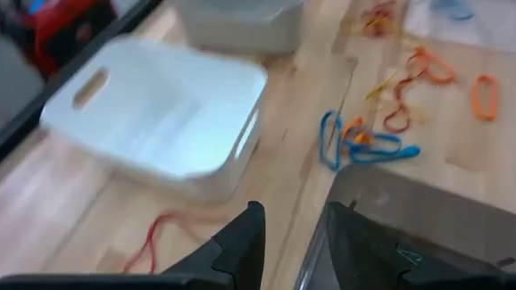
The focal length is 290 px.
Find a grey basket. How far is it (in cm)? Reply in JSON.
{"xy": [254, 26], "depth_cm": 39.5}
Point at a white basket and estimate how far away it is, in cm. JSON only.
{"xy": [167, 120], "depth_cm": 36.8}
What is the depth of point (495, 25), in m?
0.46
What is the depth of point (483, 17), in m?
0.47
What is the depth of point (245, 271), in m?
0.07
